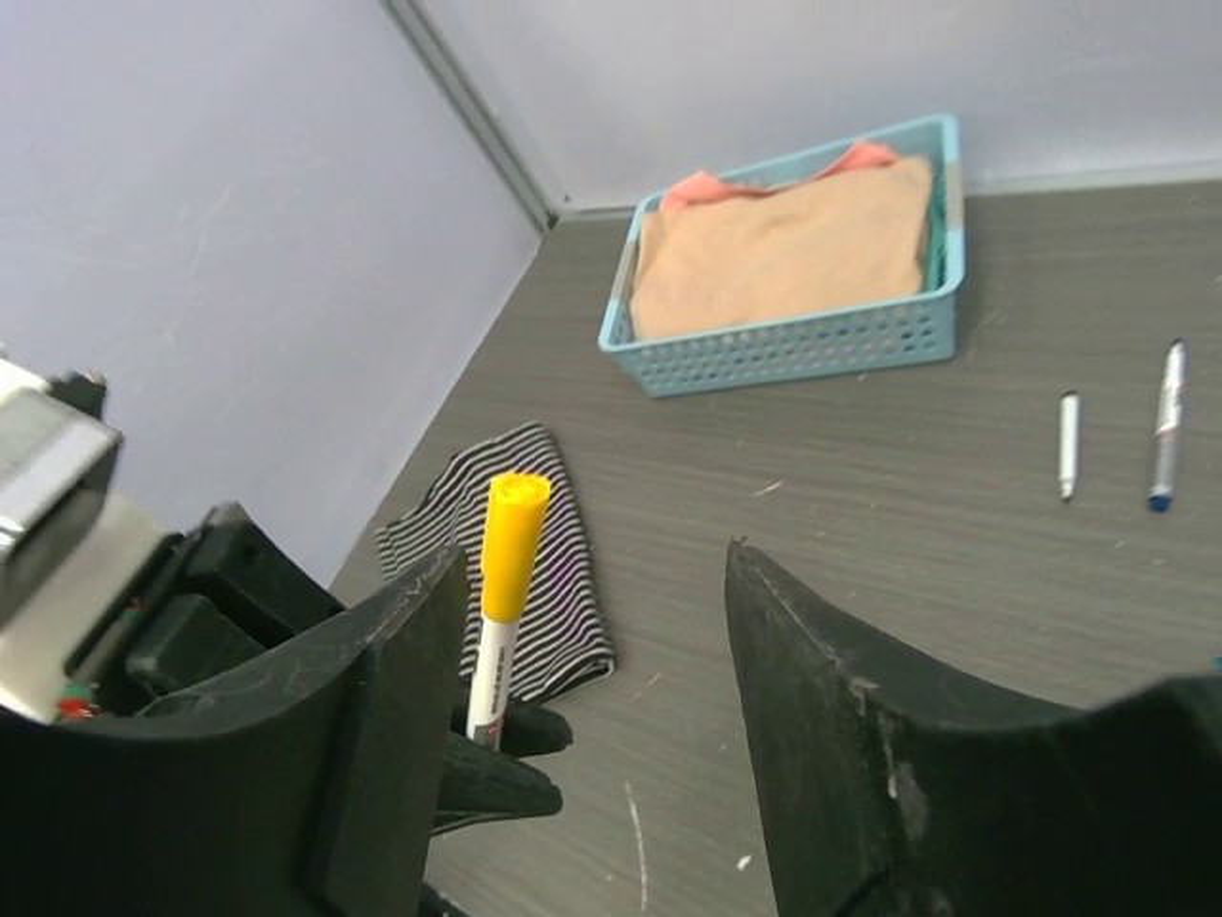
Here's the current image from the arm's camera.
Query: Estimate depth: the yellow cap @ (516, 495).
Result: The distance from the camera to the yellow cap @ (516, 495) is 164 mm.
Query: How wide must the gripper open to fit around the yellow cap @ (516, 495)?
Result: The true width of the yellow cap @ (516, 495) is 12 mm.
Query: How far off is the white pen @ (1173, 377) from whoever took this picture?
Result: The distance between the camera and the white pen @ (1173, 377) comes out to 491 mm.
